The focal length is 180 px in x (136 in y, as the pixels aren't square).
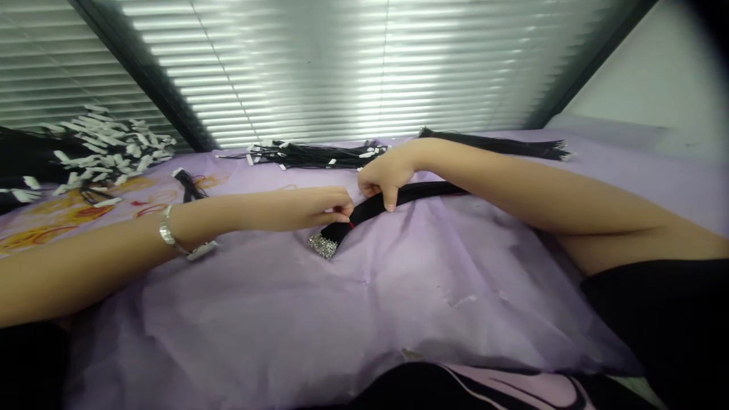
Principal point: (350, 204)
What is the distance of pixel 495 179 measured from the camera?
17.1 cm

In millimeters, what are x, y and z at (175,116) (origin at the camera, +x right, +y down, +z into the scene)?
(-445, -297, 456)

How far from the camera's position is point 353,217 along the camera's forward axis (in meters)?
0.231

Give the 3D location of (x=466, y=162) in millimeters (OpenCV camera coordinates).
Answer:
(113, -54, 174)

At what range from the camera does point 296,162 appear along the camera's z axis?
41.2 centimetres

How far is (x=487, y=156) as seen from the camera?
17.1cm

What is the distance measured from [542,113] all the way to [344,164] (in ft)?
2.225

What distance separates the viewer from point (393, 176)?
20.9 centimetres

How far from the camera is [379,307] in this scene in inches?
5.96

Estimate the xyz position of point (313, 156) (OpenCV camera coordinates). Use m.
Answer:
(-0.087, -0.151, 0.425)

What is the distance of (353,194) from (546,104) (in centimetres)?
73.3

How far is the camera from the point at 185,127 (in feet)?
1.586

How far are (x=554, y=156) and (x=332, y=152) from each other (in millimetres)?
471

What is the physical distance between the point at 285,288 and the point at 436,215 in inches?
7.98

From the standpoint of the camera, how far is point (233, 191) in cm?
32.2

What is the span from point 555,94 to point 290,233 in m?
0.863

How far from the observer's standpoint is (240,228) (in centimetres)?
15.4
